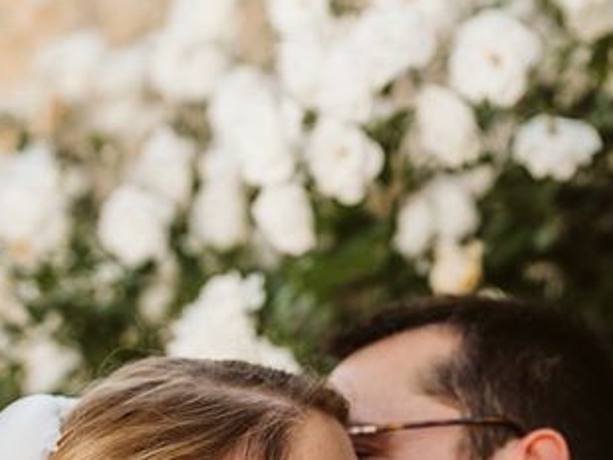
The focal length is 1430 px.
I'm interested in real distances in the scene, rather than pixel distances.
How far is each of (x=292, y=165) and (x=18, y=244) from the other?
85 centimetres

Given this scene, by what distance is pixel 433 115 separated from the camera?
2509 millimetres

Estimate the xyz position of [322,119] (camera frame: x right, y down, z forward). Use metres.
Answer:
(0.03, -0.20, 2.53)

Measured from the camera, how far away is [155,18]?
14.8 feet

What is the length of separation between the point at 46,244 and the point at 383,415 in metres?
1.18

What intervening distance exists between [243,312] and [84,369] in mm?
741

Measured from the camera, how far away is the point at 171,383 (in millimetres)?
1905

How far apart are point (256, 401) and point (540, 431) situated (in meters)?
0.51

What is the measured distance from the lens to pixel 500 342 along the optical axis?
2269 millimetres

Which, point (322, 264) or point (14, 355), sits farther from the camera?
point (14, 355)

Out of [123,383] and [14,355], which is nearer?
[123,383]

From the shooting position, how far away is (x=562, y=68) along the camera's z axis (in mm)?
2596

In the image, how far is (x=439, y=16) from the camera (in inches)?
101

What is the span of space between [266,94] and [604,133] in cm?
63

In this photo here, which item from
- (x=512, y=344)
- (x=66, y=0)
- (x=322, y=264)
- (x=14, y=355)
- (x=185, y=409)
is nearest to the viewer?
(x=185, y=409)

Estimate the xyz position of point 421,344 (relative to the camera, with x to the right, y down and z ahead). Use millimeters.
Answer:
(184, 182, 2300)

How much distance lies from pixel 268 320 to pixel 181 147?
57 cm

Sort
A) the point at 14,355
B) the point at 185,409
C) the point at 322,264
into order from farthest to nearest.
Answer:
the point at 14,355
the point at 322,264
the point at 185,409

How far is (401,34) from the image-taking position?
8.12 feet

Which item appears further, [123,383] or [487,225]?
[487,225]

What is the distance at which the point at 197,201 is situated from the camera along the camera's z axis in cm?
302

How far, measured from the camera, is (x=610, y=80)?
8.47ft

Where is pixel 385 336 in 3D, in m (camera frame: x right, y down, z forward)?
(0.13, 0.17, 2.35)
